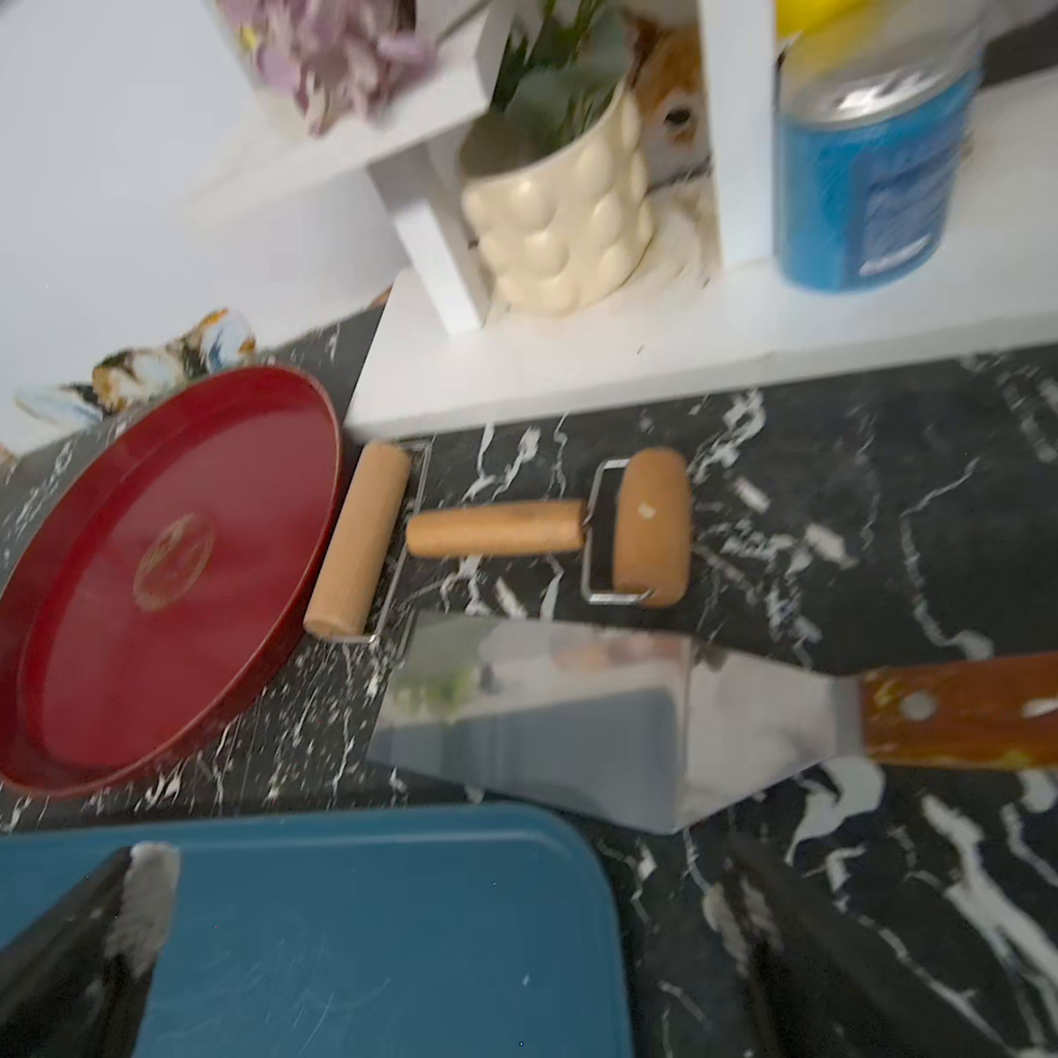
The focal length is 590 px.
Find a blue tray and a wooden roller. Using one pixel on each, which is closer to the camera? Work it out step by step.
Blue tray: at (406, 931), depth ≈ 22.7 cm
Wooden roller: at (353, 563), depth ≈ 31.5 cm
Comparison: 22.7 < 31.5
Closer: blue tray
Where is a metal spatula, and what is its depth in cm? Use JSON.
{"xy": [622, 725], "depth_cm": 23.4}
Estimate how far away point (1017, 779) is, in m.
0.18
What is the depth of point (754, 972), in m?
0.09
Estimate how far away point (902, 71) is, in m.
0.21
